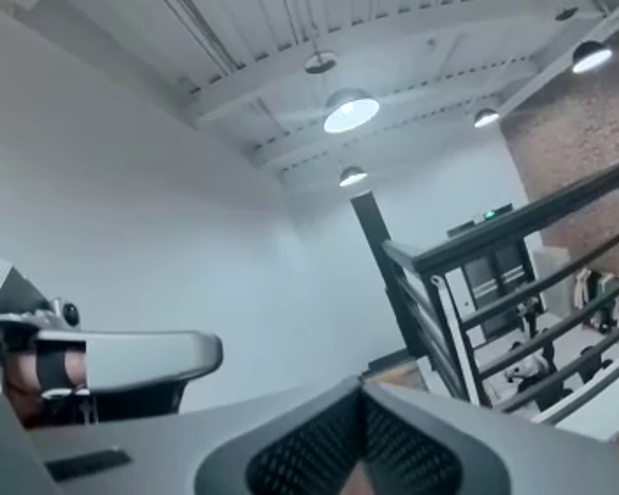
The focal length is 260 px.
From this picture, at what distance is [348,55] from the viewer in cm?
227.2

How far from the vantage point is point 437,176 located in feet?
18.84

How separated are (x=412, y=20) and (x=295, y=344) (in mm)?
4109

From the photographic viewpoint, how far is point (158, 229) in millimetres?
1815

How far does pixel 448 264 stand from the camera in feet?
1.99

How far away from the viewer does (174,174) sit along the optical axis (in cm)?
218.0

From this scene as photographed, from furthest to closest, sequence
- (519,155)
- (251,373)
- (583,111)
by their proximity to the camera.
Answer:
(519,155), (583,111), (251,373)

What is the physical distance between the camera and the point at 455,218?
5.75m

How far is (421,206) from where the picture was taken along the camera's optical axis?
583.5 cm

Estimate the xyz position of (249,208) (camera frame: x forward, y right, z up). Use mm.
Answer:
(3709, -836, 543)

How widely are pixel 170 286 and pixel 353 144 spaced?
532.4 cm

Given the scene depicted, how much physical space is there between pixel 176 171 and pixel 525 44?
5745 mm

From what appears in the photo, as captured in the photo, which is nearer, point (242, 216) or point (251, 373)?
point (251, 373)

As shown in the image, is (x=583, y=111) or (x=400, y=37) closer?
(x=400, y=37)

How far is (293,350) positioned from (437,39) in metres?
4.56

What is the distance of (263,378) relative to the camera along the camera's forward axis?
2.39 m

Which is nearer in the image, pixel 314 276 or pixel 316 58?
pixel 316 58

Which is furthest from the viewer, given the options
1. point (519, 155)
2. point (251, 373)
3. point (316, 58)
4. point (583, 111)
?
point (519, 155)

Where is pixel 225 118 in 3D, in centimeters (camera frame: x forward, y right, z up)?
(329.7, -114.9, 167.0)

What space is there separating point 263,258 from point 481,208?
538.0cm

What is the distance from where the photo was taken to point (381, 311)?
6047 millimetres

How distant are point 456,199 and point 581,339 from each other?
449.2 centimetres

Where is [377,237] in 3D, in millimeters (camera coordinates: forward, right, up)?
(1714, 450, 63)
